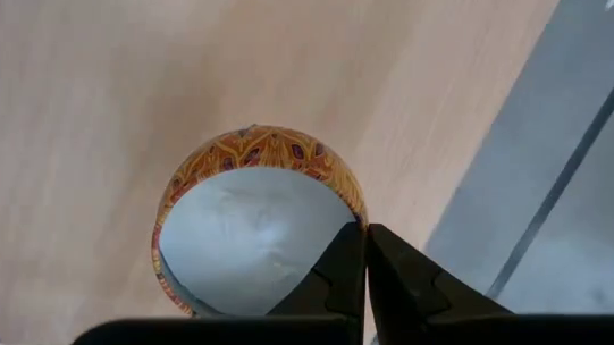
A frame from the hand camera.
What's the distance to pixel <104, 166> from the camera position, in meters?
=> 0.160 meters
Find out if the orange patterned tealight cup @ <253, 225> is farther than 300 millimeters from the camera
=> no
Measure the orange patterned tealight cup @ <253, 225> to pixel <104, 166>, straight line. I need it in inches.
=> 3.4 inches
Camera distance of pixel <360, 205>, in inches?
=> 4.3 inches
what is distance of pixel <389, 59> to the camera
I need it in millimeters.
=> 165 millimeters
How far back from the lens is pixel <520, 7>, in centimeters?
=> 16.8 centimeters
